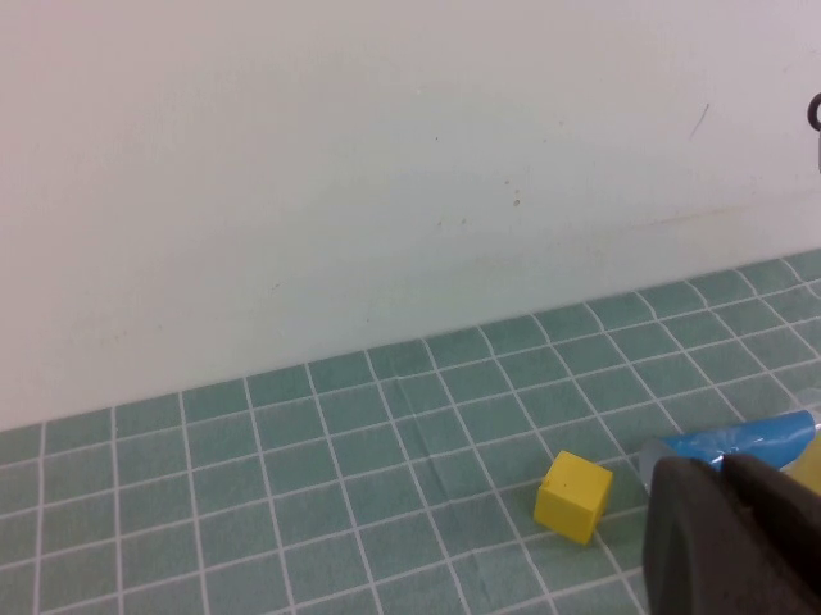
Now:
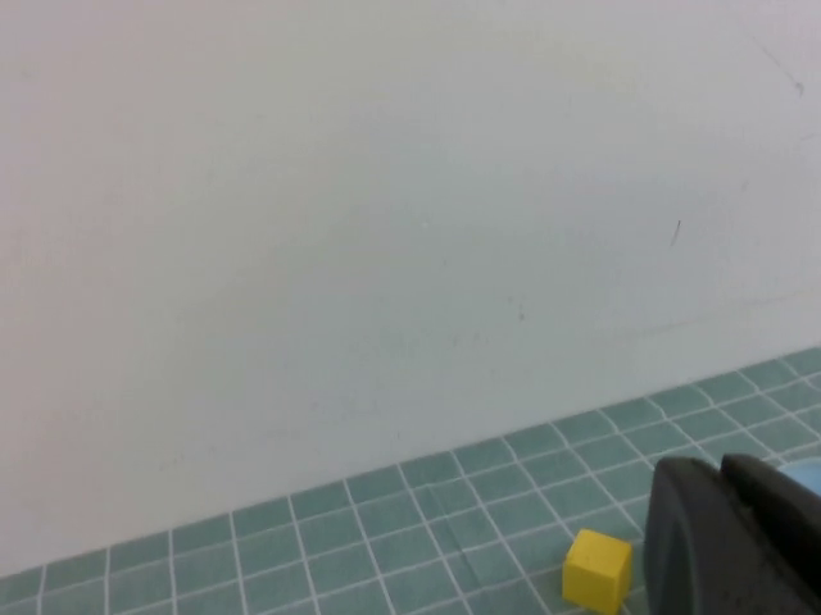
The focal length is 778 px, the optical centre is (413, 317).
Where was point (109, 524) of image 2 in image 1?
[45, 400]
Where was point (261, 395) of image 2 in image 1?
[216, 273]
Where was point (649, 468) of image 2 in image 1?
[634, 376]
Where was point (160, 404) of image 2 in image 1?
[99, 278]
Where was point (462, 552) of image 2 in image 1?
[430, 458]
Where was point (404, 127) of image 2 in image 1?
out of view
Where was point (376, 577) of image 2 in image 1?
[337, 479]
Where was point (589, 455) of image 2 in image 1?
[571, 356]
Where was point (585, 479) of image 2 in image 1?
[565, 384]
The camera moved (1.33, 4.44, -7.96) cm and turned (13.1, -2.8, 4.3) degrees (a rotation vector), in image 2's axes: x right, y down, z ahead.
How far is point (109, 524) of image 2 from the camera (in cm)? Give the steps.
Match in image 1: (45, 400)
Lens distortion: small
Corrected for the turn = (45, 400) rotated by (-13.1, 2.8, -4.3) degrees = (86, 611)
Shift in y = 611 − 524 = 87 px
Pixels from centre = 611 − 317 = 294 px
Depth = (focal length × move down − pixels from centre × move ahead) / shift = (778 × 4.44 − 294 × (-7.96)) / 87 = (3454.32 − (-2340.24)) / 87 = 5794.56 / 87 = 66.6 cm
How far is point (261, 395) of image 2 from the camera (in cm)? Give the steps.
Match in image 1: (216, 273)
Lens distortion: small
Corrected for the turn = (216, 273) rotated by (-13.1, 2.8, -4.3) degrees = (257, 465)
Shift in y = 465 − 395 = 70 px
Pixels from centre = 465 − 317 = 148 px
Depth = (focal length × move down − pixels from centre × move ahead) / shift = (778 × 4.44 − 148 × (-7.96)) / 70 = (3454.32 − (-1178.08)) / 70 = 4632.4 / 70 = 66.2 cm
